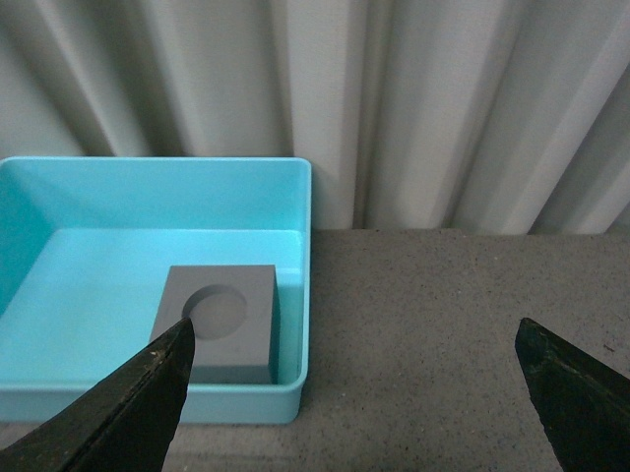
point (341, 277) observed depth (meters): 0.43
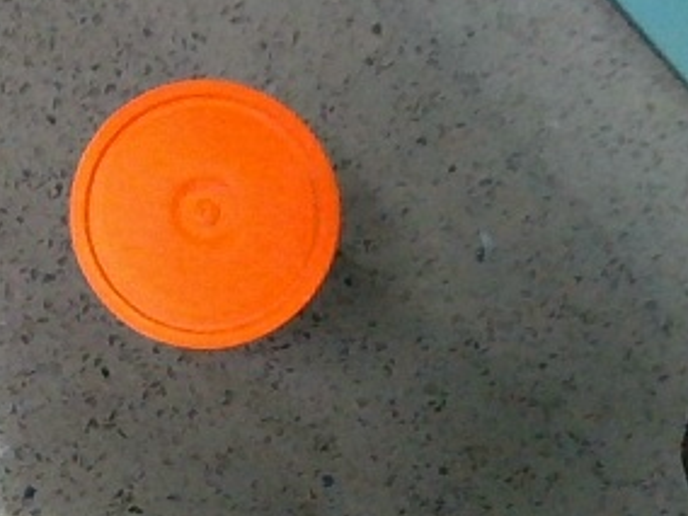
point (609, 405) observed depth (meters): 0.25
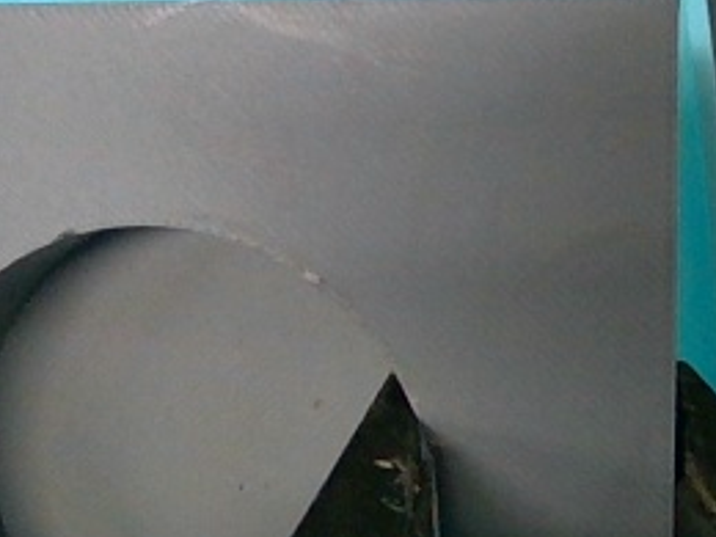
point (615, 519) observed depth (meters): 0.09
